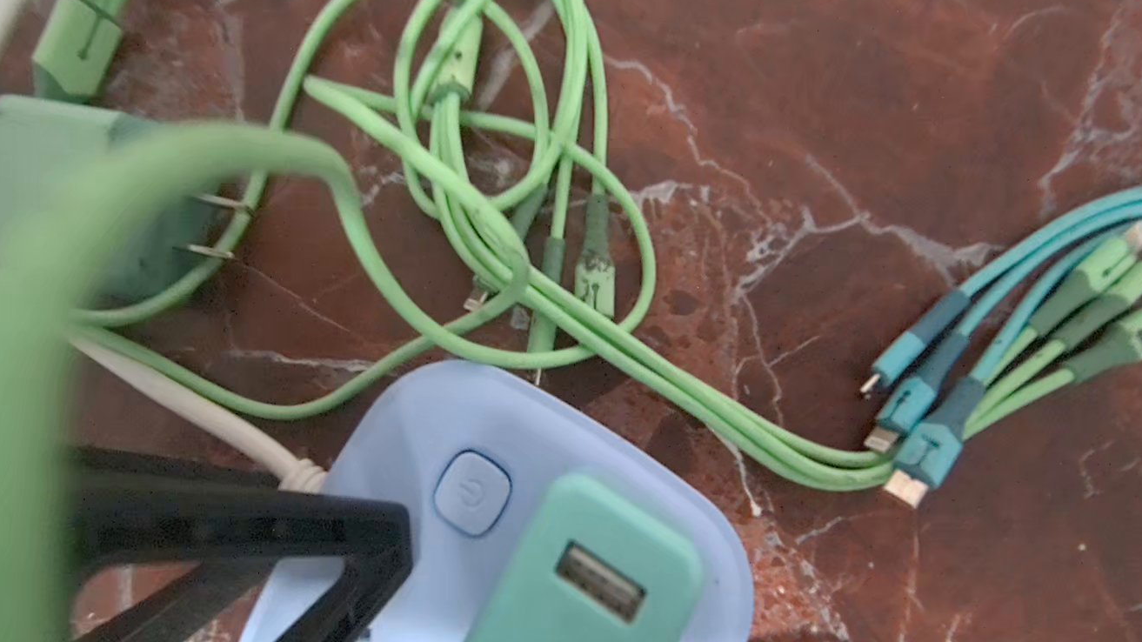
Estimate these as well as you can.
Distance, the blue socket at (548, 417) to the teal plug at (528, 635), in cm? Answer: Just about 5.5cm.
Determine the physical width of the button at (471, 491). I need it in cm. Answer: It measures about 1.5cm.
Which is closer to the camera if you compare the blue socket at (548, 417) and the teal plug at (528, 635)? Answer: The teal plug is the nearer one.
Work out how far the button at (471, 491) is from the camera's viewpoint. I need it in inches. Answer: Looks like 5.1in.
